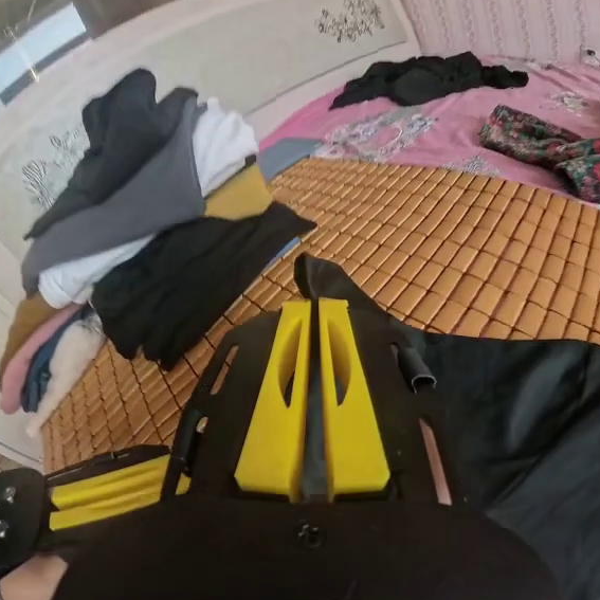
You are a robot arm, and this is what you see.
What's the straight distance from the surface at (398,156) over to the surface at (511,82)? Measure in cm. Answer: 66.3 cm or so.
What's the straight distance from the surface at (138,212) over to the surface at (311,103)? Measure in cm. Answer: 96.1 cm or so.
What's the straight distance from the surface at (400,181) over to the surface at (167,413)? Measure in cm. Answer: 49.1 cm or so.
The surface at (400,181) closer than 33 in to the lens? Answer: yes
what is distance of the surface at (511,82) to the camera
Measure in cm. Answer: Roughly 66.1 cm from the viewpoint.
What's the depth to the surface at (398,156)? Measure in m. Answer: Roughly 0.540 m.
